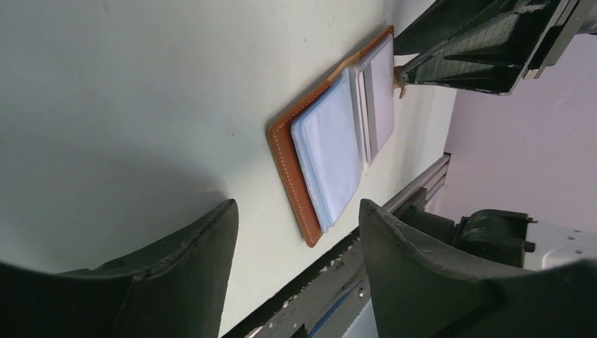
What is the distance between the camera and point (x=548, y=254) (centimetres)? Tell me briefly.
The distance from the camera to point (x=548, y=254) is 31.0 cm.
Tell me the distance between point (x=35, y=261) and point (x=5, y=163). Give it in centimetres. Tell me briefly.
The segment joining point (x=35, y=261) and point (x=5, y=163) has a length of 3.1 cm.
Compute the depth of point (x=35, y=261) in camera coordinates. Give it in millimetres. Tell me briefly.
From where the picture was taken, point (x=35, y=261) is about 90 mm away.
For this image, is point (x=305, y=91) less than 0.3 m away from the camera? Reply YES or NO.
YES
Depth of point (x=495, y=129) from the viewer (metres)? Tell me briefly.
Point (x=495, y=129) appears at a camera distance of 0.608 m.
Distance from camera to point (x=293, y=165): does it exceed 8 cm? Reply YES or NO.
YES
